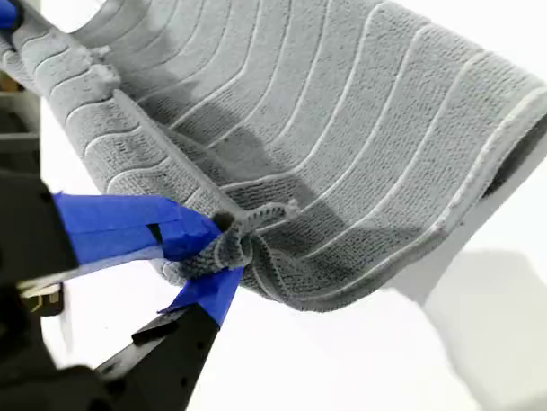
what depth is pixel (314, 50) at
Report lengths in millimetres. Pixel (314, 50) sits about 209 mm away.
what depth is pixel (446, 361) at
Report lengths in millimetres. Pixel (446, 361) sits about 195 mm away.
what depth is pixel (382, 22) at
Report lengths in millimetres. Pixel (382, 22) sits about 178 mm away.
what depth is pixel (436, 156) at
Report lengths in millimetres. Pixel (436, 156) sits about 162 mm away.
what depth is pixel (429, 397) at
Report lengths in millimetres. Pixel (429, 397) sits about 205 mm away.
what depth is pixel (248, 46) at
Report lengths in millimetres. Pixel (248, 46) sits about 246 mm away.
